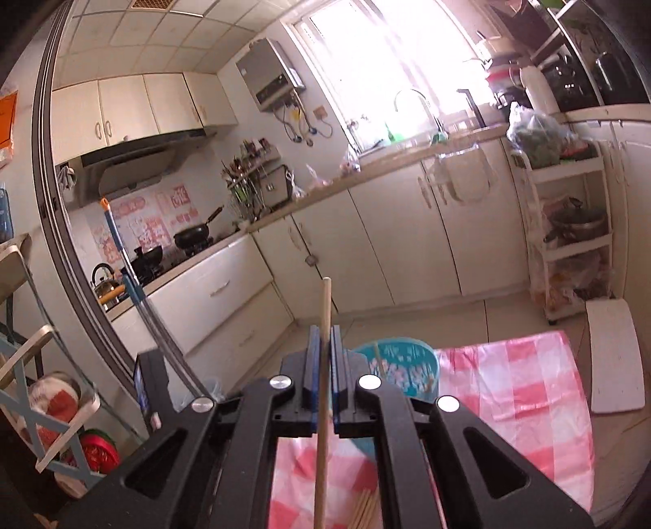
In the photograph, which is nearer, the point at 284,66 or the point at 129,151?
the point at 129,151

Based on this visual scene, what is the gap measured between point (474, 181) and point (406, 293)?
26.27 inches

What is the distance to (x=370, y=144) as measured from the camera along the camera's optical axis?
1.488m

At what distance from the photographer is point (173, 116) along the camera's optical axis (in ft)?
4.067

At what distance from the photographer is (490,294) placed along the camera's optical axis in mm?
1013

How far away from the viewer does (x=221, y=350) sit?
3.921 ft

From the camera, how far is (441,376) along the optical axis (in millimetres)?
365

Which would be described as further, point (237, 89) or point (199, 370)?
point (237, 89)

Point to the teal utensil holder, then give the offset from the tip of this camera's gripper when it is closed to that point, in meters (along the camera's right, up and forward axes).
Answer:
(401, 360), offset (0.090, -0.070, 0.149)

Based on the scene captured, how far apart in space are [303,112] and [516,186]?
1396 mm

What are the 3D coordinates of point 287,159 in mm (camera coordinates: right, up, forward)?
(-284, 842, 1721)

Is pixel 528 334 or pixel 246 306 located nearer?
pixel 528 334

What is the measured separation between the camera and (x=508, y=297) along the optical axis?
3.203ft

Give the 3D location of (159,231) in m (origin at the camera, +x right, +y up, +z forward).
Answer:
(-1.183, 0.289, 1.486)

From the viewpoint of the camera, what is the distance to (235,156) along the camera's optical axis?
1.829 meters

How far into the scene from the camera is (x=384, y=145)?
143.7cm

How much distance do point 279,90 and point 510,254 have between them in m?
1.650

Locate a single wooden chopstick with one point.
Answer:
(324, 309)

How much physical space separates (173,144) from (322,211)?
107.6 centimetres
